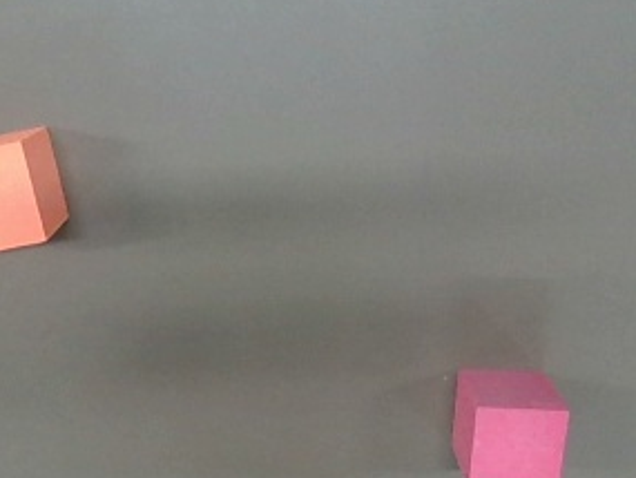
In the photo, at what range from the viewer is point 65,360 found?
0.593m

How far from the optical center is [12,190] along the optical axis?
1.635 ft

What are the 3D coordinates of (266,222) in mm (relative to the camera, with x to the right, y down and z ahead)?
(-35, -11, 572)

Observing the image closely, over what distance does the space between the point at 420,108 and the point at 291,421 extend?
235 millimetres

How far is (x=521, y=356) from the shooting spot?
606 mm

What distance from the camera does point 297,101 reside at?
55.1cm

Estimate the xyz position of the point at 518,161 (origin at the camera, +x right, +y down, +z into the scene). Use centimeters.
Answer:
(12.9, -5.0, 56.8)

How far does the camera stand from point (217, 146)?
55.7 centimetres

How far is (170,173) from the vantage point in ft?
1.838

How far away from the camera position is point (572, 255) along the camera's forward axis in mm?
588

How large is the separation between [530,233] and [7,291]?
1.159ft

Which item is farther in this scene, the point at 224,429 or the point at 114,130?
the point at 224,429

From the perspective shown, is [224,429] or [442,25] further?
[224,429]

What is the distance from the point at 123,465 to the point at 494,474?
0.848 feet

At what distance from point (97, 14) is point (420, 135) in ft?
0.717

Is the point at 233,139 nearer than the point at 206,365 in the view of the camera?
Yes

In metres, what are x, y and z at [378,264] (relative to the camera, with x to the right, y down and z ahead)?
(0.039, 0.017, 0.583)

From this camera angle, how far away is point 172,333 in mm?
591

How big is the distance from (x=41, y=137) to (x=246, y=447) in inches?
10.23

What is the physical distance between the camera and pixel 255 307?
1.930 feet

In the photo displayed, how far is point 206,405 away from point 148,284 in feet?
0.318
